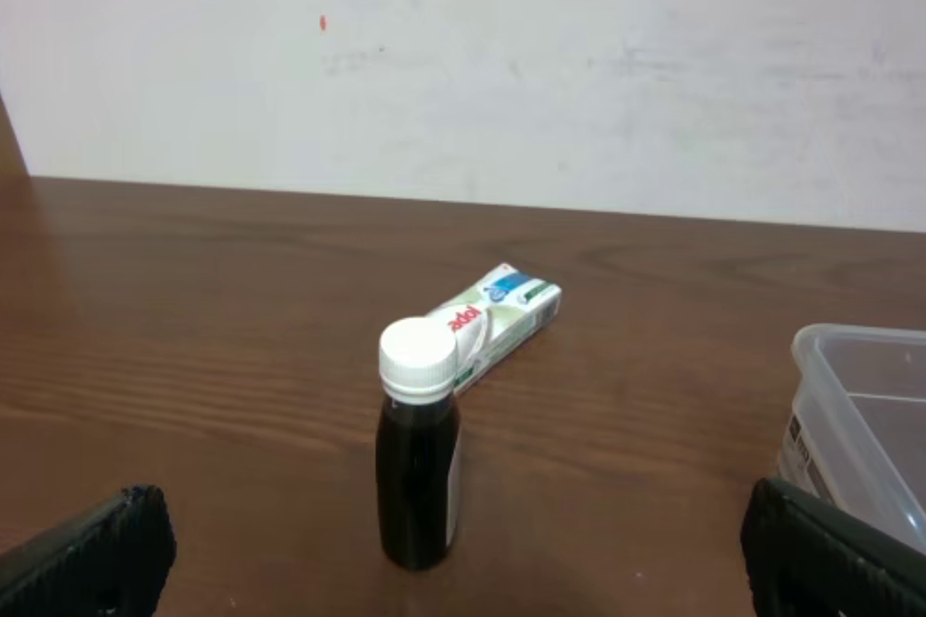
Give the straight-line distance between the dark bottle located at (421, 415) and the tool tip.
13.9 cm
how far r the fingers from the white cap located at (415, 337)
13.9 cm
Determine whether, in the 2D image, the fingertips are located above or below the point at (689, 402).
below
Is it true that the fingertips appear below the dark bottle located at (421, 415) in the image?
yes
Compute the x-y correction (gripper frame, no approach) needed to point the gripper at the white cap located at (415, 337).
left: 1.0 cm; down: 4.3 cm
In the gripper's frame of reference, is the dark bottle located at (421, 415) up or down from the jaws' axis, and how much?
down: 7.1 cm
